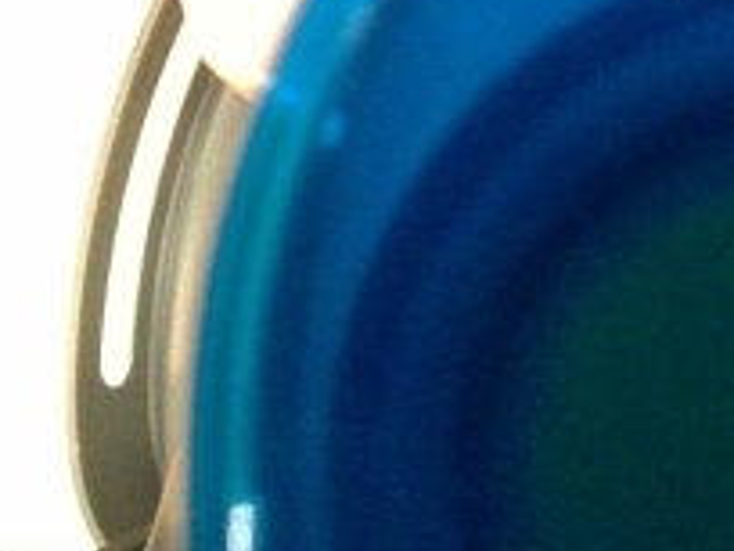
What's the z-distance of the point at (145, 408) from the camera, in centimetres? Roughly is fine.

Roughly 22 cm from the viewpoint.

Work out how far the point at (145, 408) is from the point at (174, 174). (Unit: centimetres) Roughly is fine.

Close to 6 cm.

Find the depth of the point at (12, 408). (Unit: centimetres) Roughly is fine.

About 24 cm.

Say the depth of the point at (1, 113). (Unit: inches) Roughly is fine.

It's 9 in away.

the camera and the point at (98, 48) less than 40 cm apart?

Yes

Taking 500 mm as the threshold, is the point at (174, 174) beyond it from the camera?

No

